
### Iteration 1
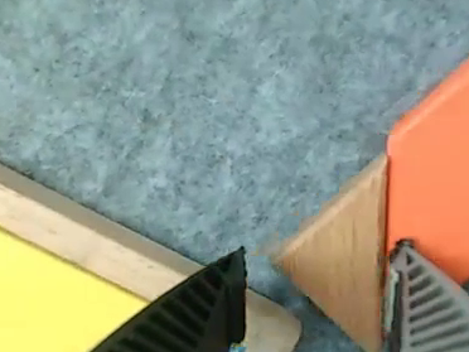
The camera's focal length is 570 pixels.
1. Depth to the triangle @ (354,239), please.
about 11.8 cm

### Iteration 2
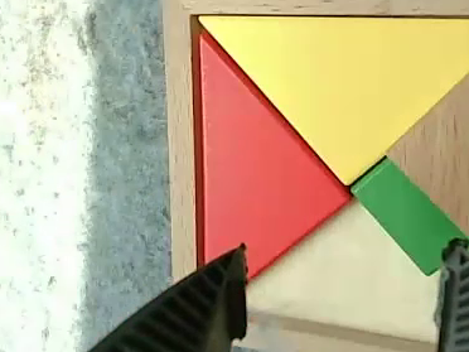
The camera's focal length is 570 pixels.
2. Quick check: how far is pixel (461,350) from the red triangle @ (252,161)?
about 10.1 cm
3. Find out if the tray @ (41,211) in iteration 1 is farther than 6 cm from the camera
yes

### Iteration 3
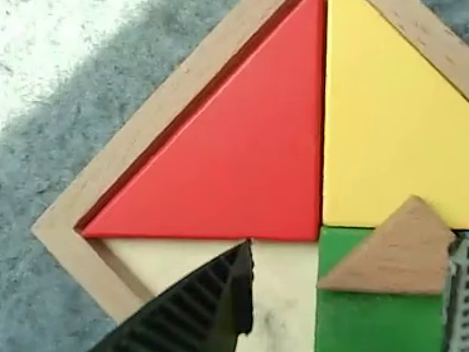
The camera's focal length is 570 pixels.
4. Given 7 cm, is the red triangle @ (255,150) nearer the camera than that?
no
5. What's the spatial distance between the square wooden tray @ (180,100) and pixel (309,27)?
about 4.1 cm
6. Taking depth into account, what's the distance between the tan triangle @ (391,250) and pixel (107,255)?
about 8.2 cm
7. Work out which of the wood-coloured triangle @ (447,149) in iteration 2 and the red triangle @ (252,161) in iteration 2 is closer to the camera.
the wood-coloured triangle
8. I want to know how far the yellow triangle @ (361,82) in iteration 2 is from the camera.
about 16.0 cm
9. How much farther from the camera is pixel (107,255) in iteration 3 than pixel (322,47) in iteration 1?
5.4 cm
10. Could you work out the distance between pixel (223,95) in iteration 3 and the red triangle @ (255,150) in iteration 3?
about 1.8 cm
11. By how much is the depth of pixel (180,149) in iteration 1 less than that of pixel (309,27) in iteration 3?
2.2 cm
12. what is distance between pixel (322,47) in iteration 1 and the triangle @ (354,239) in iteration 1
about 4.1 cm
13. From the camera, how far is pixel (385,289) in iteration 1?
about 11.9 cm
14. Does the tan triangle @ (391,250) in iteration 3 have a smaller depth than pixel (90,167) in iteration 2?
yes
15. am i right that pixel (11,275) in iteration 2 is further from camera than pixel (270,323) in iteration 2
yes
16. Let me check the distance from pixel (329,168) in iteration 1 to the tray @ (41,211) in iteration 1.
about 6.4 cm
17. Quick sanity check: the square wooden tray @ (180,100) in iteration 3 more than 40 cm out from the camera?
no
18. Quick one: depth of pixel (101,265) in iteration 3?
about 16.8 cm
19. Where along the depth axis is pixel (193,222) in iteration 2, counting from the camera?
about 19.4 cm
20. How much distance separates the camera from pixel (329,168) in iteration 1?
about 12.5 cm
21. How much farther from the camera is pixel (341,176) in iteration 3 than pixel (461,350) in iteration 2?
6.1 cm
